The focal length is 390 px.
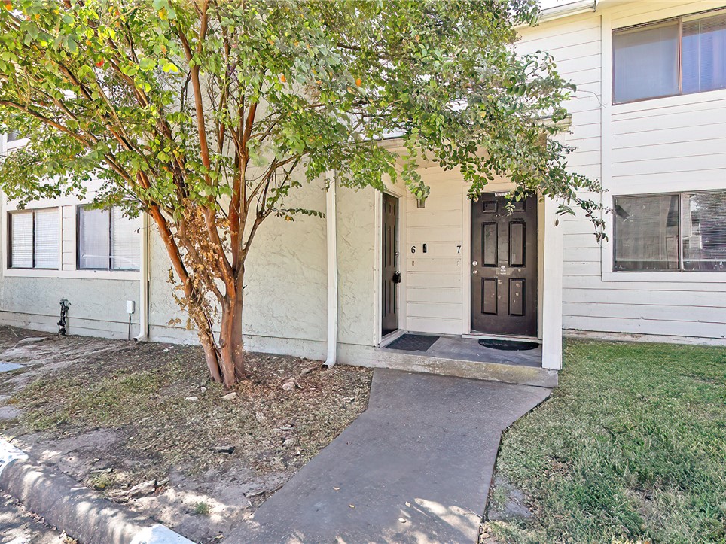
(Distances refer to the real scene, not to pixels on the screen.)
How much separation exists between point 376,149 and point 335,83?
80 centimetres

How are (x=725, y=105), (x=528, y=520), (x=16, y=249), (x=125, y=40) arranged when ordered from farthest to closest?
(x=16, y=249) > (x=725, y=105) > (x=125, y=40) > (x=528, y=520)

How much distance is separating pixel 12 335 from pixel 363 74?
8.55m

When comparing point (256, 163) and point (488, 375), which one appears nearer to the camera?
point (256, 163)

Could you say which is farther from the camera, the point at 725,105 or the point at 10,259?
the point at 10,259

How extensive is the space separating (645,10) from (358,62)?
17.1 ft

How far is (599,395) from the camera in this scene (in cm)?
364

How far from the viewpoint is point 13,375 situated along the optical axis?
498 centimetres

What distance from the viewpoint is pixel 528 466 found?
2561 mm

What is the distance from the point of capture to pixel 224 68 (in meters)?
2.83

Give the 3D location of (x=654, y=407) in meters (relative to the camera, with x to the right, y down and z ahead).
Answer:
(2.55, 1.19, 3.34)

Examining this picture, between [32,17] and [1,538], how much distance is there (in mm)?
2923

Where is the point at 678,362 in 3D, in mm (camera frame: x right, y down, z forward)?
(3818, 1094, 4616)

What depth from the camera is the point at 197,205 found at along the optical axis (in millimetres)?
3624

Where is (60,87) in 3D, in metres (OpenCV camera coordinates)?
(-2.33, -1.43, 3.02)

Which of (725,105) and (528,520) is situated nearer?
(528,520)

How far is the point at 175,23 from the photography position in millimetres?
2690

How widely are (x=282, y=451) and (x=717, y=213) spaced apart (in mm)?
6449

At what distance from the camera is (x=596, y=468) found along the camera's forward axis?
8.01ft

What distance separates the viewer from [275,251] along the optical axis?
5450 millimetres

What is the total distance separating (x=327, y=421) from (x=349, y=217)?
2.56 meters

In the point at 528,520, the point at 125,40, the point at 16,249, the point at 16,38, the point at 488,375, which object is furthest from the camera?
the point at 16,249

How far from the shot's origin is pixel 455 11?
3.41m
